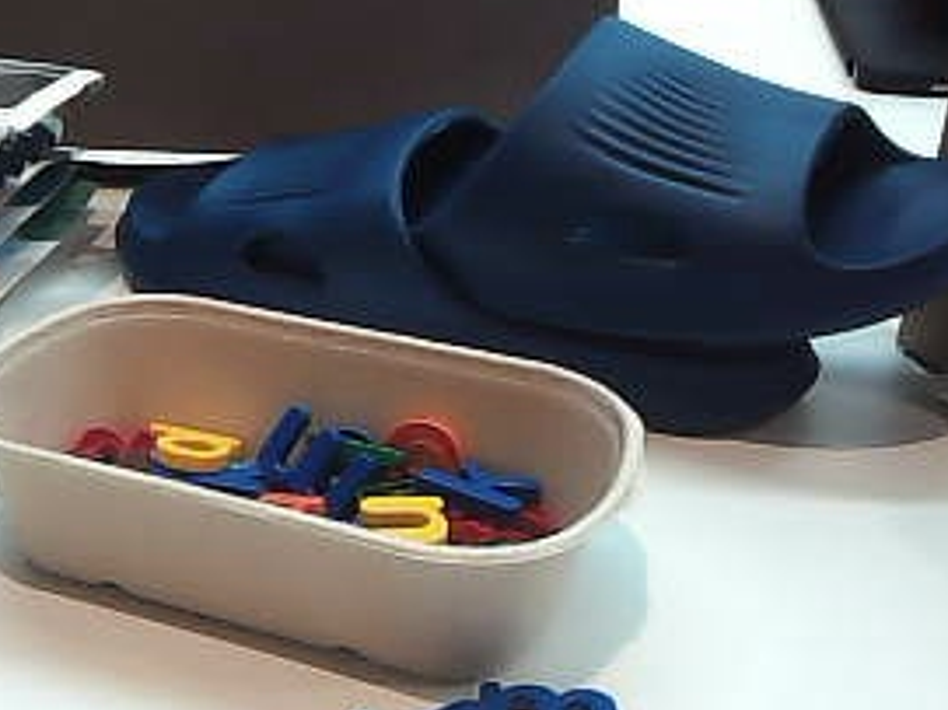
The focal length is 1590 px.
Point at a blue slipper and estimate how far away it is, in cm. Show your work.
Pixel: (669, 197)
Edge pixels: (492, 143), (922, 302)
Size in pixels = sqrt((922 - 492)**2 + (302 - 143)**2) = 458 px
Actual size ~ 14.3 cm
Depth = focal length * actual size / size in pixels = 1590 * 14.3 / 458 = 49.6 cm
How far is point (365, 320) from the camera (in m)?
0.560
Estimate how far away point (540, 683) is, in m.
0.406
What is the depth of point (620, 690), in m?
0.404
